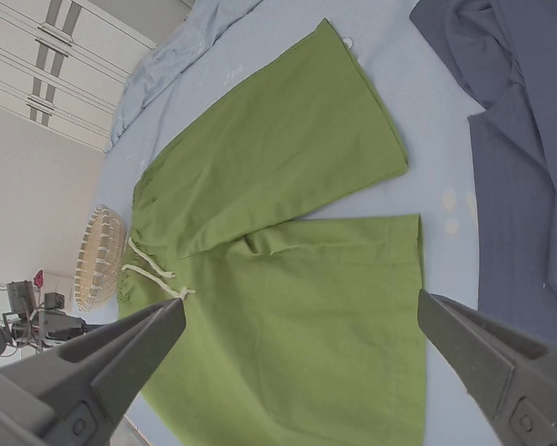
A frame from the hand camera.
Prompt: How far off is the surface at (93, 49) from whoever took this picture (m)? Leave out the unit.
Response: 1.038

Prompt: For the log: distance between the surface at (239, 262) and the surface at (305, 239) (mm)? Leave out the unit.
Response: 97

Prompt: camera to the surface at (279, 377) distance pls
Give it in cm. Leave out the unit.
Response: 21.2

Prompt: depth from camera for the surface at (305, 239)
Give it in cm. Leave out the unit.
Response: 22.1

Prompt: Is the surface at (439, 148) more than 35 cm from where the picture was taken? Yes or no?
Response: no

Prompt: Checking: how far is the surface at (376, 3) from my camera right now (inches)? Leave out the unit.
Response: 8.9

